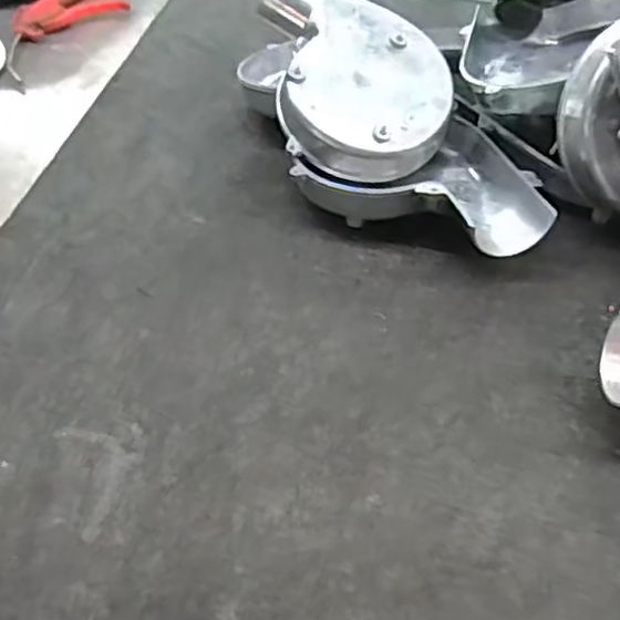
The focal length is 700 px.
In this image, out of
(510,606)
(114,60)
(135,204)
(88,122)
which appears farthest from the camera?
(114,60)

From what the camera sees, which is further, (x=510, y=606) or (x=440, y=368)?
(x=440, y=368)

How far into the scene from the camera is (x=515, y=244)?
507 millimetres

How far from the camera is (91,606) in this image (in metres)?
0.373

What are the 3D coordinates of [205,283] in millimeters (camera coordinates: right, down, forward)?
(-78, -19, 518)

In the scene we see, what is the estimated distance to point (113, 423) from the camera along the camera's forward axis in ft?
1.463

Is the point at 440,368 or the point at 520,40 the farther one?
the point at 520,40

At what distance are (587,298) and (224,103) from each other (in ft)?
1.225

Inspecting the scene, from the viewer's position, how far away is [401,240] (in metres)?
0.551

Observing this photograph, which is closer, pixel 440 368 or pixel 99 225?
pixel 440 368

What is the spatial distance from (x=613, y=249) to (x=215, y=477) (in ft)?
1.096

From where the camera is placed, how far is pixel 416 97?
562mm

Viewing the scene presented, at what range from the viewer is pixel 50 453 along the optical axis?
434 mm

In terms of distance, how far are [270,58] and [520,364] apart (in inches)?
15.31

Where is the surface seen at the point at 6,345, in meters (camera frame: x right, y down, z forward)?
(-0.220, 0.026, 0.491)

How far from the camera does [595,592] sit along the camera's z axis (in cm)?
38.0

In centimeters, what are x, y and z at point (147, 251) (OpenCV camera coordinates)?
(-12.7, -4.5, 54.3)

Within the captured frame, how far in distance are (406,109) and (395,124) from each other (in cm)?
2.0

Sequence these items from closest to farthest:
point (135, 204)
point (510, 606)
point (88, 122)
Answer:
point (510, 606)
point (135, 204)
point (88, 122)

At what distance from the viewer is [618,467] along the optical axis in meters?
0.428

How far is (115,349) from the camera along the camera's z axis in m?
0.483

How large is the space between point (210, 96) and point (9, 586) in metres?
0.485

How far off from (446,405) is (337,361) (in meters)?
0.077
